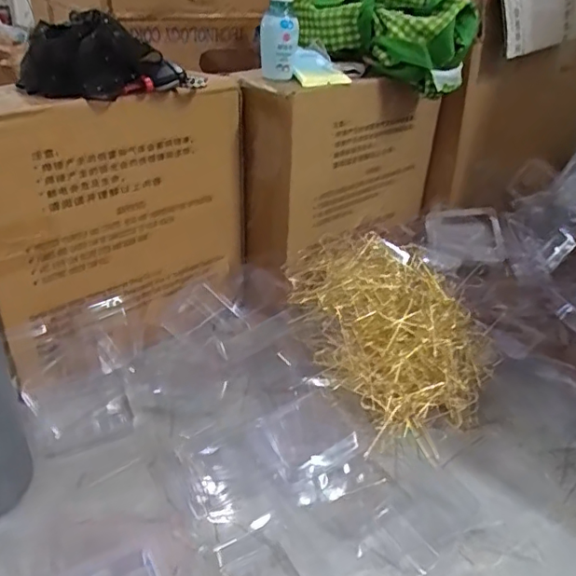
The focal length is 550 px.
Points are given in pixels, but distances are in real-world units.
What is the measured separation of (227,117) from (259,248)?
5.87 inches

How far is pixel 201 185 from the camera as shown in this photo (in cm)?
58.3

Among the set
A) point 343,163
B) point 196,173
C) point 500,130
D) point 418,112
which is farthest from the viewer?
point 500,130

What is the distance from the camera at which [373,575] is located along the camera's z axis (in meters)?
0.398

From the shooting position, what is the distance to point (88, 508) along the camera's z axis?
43.0 cm

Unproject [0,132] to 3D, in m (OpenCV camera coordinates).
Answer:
(-0.223, -0.120, 0.424)

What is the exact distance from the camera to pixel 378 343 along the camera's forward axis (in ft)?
1.645

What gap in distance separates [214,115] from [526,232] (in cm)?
43.6

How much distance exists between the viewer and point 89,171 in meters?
0.485

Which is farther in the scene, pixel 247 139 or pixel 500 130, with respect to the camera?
pixel 500 130

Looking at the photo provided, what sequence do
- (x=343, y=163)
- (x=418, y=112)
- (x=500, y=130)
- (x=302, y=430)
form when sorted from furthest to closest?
(x=500, y=130) → (x=418, y=112) → (x=343, y=163) → (x=302, y=430)

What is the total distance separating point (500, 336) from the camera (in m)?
0.619

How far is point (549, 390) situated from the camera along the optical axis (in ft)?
1.940

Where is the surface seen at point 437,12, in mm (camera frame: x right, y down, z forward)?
(163, -301, 598)

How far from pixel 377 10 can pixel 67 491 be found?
0.577 m

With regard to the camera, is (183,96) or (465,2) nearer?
(183,96)

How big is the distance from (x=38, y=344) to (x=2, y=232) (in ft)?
0.341

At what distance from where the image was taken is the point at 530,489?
0.472 metres

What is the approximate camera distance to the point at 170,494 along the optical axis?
0.441 m

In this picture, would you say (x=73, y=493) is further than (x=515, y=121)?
No

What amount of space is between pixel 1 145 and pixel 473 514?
1.570ft

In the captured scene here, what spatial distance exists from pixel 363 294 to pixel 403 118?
0.279 metres

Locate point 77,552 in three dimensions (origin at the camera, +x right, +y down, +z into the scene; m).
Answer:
(-0.151, 0.190, 0.393)
